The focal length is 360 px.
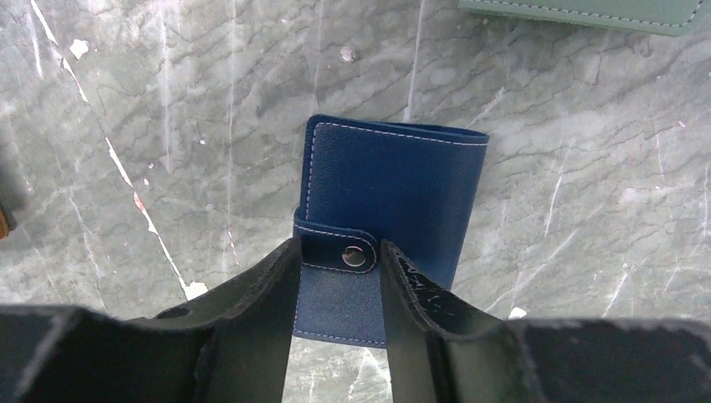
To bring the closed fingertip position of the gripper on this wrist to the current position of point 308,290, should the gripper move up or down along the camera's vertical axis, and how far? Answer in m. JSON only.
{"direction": "down", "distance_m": 0.020}

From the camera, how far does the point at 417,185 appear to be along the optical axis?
0.140m

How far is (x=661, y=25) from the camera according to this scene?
0.110m

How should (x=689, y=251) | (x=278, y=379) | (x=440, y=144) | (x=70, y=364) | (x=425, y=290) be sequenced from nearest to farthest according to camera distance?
(x=70, y=364) → (x=425, y=290) → (x=278, y=379) → (x=440, y=144) → (x=689, y=251)

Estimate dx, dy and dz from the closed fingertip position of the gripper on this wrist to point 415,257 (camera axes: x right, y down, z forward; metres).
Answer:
(0.032, 0.005, 0.004)

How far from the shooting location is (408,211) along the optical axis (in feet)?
0.473

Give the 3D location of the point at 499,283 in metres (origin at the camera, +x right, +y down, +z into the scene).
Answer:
(0.076, 0.042, 0.190)

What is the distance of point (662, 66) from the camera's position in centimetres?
14.7

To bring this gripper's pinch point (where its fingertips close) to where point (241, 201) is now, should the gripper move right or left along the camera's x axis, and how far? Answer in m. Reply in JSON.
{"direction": "left", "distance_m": 0.048}

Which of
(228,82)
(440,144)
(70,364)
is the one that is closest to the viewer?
(70,364)

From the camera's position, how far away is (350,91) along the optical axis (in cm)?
15.4

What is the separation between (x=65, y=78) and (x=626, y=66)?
0.237 m

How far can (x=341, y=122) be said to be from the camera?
130 millimetres

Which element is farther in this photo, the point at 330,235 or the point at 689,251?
the point at 689,251

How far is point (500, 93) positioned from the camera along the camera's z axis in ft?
0.501

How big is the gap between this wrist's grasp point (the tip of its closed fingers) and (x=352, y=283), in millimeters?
18

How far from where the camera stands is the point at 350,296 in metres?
0.158

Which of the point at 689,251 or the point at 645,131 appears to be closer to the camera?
the point at 645,131

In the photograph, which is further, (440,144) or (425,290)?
(440,144)

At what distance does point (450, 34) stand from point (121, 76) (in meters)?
0.139

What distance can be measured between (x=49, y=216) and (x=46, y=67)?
7.4 cm

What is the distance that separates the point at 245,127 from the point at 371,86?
5.9 cm

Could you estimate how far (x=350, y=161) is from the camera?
0.136 metres

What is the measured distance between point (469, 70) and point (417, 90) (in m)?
0.023

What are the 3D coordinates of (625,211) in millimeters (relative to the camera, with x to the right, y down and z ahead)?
(131, 4, 173)

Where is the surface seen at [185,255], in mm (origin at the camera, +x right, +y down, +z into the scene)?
(-88, 27, 188)

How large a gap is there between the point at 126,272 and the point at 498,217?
19.6 centimetres
